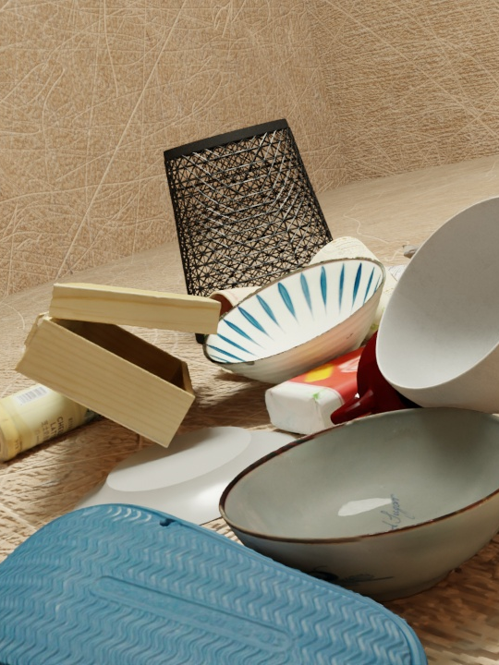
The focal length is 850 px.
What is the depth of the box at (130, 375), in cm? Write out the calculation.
Edge pixels: (34, 321), (194, 401)
True size ≈ 15.3 cm
Apparent size = √((194 - 34)² + (401 - 321)²) = 179 px
Distance from the camera = focal length × true size / apparent size = 850 × 15.3 / 179 = 72.7 cm
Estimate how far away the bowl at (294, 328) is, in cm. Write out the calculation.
Edge pixels: (205, 357), (386, 274)
True size ≈ 17.9 cm
Apparent size = √((386 - 205)² + (357 - 274)²) = 199 px
Distance from the camera = focal length × true size / apparent size = 850 × 17.9 / 199 = 76.5 cm
